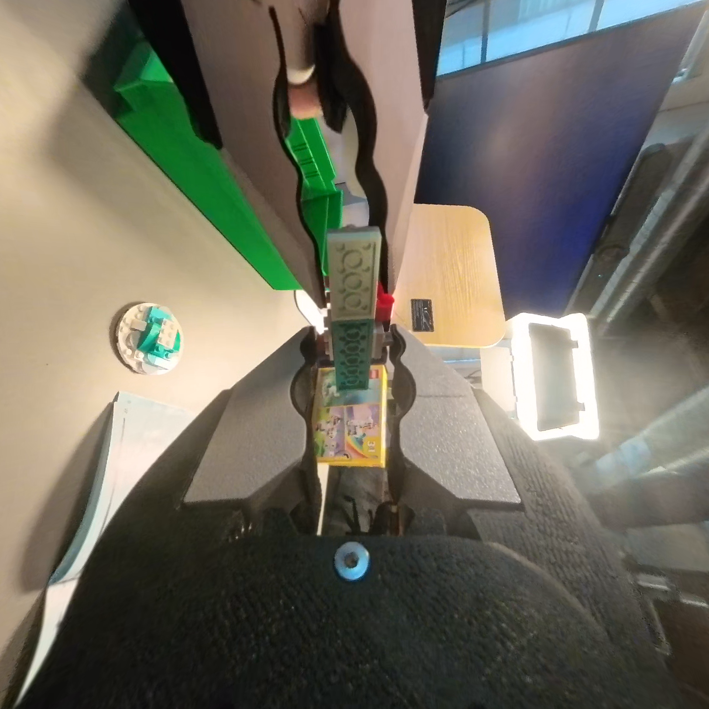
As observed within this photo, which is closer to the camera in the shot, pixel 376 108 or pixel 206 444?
pixel 206 444

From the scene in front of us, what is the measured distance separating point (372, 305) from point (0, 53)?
28.6cm

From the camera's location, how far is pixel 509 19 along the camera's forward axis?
1980mm

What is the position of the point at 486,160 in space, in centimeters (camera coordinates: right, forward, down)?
(59.1, 133.1, -87.0)

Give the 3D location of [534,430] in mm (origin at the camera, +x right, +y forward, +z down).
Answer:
(298, 493, 126)

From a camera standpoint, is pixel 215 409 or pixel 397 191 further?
pixel 397 191

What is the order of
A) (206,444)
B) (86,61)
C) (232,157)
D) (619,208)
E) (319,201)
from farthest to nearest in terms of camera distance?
(619,208)
(319,201)
(86,61)
(232,157)
(206,444)

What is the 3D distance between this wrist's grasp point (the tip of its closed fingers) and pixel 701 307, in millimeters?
3865

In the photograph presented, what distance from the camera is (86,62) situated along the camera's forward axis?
0.228 metres

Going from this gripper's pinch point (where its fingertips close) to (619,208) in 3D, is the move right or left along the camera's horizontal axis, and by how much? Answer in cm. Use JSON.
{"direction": "right", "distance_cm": 123.7}

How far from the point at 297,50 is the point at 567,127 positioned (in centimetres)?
162.5

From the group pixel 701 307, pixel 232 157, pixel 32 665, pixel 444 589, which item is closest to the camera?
pixel 444 589

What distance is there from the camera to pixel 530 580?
4.8cm

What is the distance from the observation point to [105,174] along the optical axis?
0.236 metres

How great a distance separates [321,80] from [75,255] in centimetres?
21.2

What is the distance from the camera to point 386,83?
3.85 inches

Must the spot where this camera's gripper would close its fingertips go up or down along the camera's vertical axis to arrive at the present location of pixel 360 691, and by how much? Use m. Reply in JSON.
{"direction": "down", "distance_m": 0.056}

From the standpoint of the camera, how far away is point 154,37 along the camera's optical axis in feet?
0.282

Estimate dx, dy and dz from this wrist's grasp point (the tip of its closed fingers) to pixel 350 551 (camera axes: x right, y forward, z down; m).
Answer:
(0.000, -0.101, 0.048)

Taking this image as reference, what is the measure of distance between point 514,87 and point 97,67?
143.5 cm

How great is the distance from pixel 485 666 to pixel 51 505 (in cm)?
26.6

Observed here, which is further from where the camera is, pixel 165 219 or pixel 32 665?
pixel 165 219

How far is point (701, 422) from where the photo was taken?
81.99 inches

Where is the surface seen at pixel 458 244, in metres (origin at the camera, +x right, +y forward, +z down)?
(0.220, 0.628, -0.233)

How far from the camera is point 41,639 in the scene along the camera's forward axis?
0.572 ft

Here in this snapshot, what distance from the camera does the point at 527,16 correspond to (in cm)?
196.5

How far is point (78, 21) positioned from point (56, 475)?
33.3 cm
